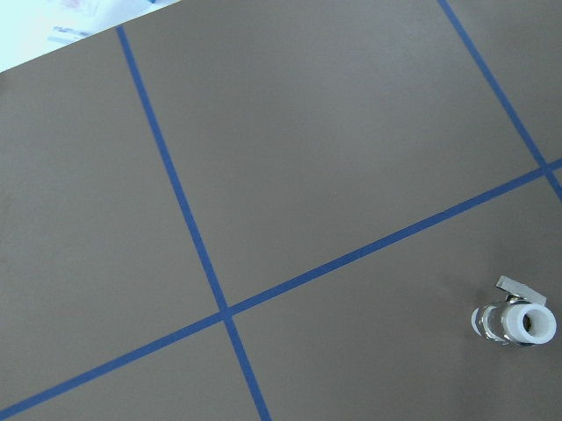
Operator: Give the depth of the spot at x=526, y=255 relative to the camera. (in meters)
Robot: Around 0.450 m
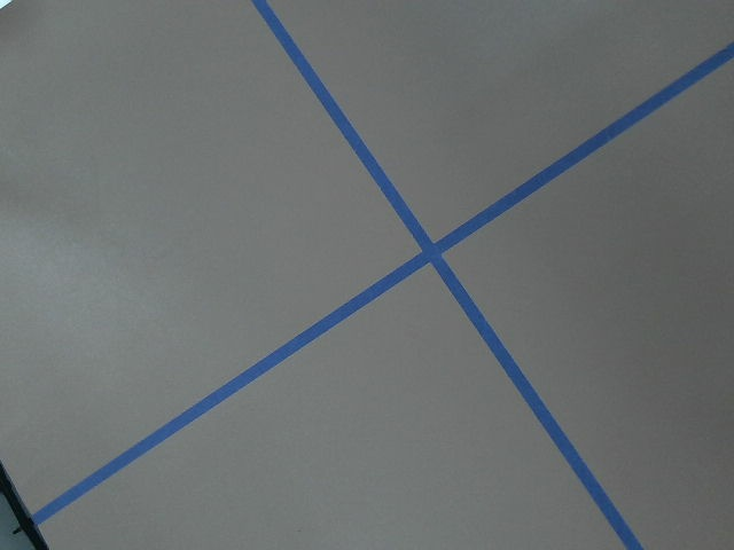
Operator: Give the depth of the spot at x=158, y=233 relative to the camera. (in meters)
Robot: Around 0.448 m
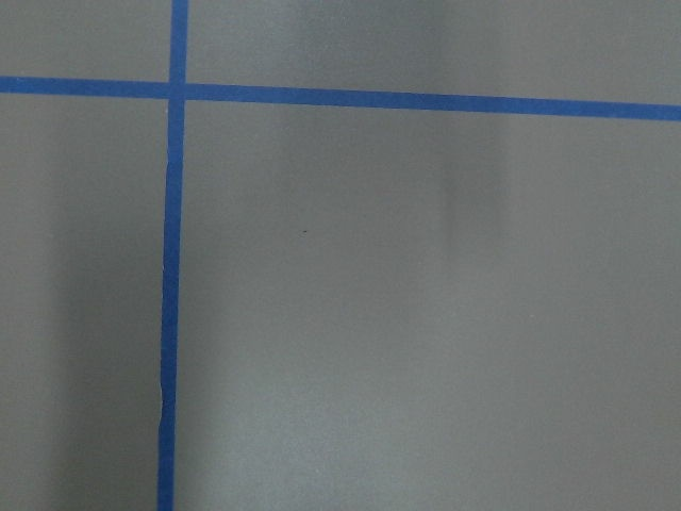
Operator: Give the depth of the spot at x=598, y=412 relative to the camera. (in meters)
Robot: Around 0.324 m
